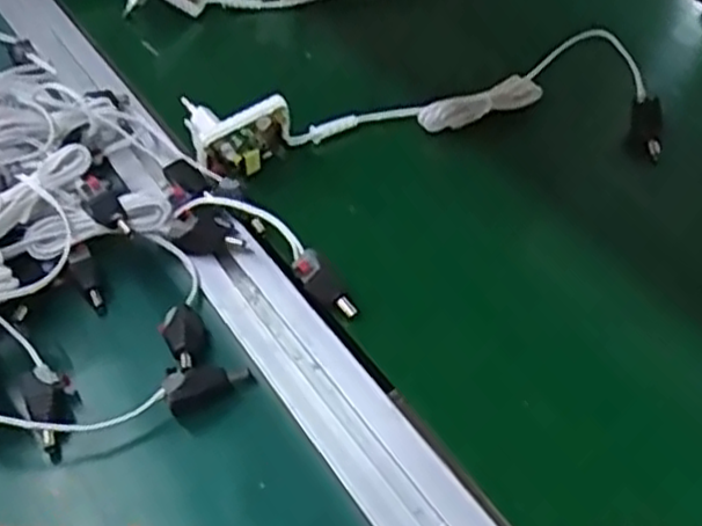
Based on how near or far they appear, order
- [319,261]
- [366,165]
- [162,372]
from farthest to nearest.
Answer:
[366,165] > [319,261] > [162,372]

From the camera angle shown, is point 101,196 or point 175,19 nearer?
point 101,196

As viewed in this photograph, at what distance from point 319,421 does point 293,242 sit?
0.097 m

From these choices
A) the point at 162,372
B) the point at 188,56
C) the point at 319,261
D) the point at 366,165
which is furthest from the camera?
the point at 188,56

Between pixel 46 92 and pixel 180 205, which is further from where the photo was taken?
pixel 46 92

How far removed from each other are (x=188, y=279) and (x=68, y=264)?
6.1 centimetres

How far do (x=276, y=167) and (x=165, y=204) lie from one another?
8.4cm

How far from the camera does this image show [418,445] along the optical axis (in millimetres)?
361

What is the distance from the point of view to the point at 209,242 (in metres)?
0.454

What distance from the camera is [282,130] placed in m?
0.504

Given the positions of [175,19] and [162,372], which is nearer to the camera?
[162,372]

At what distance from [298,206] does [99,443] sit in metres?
0.166

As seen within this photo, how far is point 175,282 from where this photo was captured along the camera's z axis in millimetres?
431

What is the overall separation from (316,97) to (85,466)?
0.367 m

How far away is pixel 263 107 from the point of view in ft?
1.587

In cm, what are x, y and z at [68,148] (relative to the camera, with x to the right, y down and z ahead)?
(-15.3, -6.2, 45.4)

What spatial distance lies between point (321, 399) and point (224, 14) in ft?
1.214

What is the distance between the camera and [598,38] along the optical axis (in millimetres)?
518

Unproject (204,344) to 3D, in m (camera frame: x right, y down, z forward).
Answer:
(-0.070, 0.039, 0.400)

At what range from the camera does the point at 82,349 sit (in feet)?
1.408

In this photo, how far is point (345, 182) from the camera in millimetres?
494

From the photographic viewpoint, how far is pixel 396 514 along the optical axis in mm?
347

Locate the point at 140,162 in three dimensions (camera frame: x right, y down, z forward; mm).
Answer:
(-129, -61, 511)
